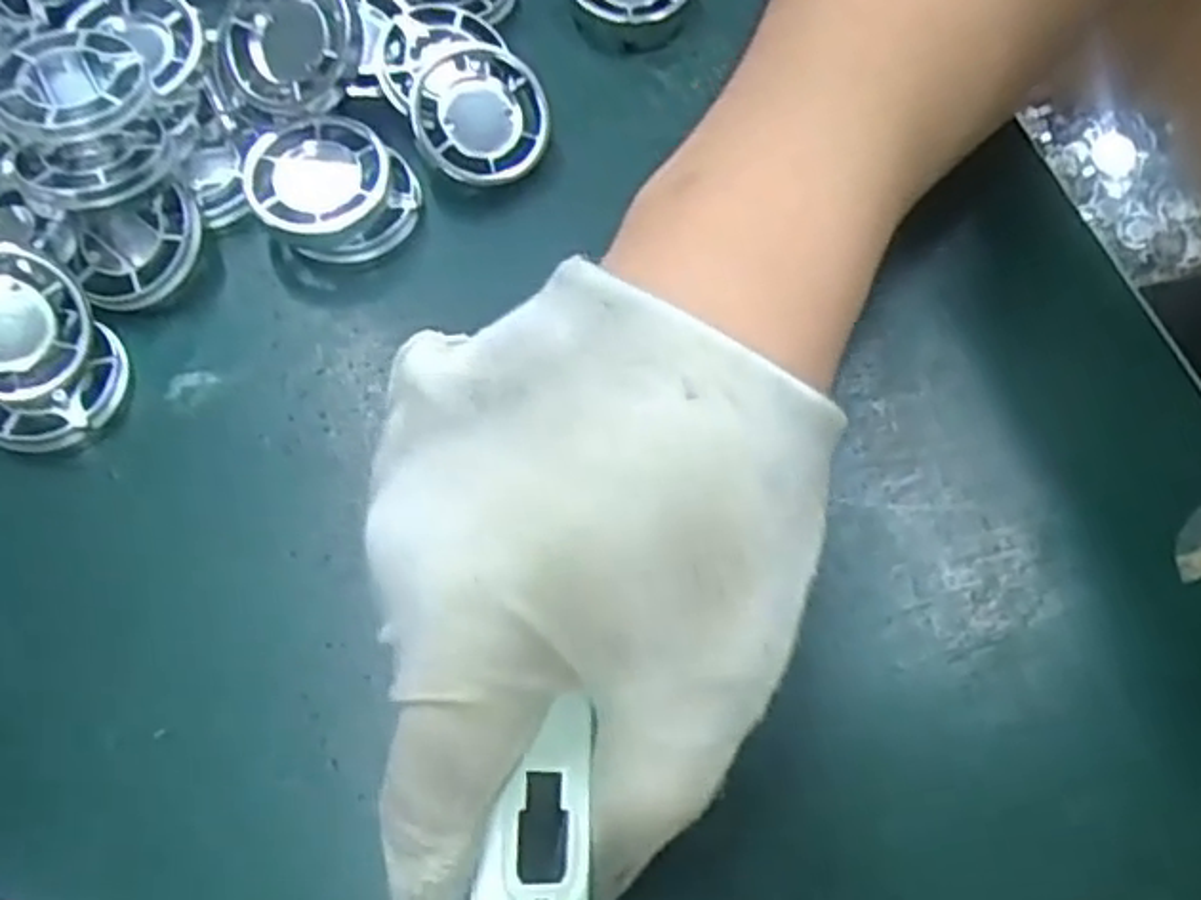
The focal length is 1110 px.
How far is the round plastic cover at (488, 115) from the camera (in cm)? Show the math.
Edges: (479, 43), (479, 187)
Actual size ≈ 4.0 cm
Apparent size = 187 - 43 = 144 px
Distance = focal length · actual size / apparent size = 1110 · 4.0 / 144 = 30.8 cm
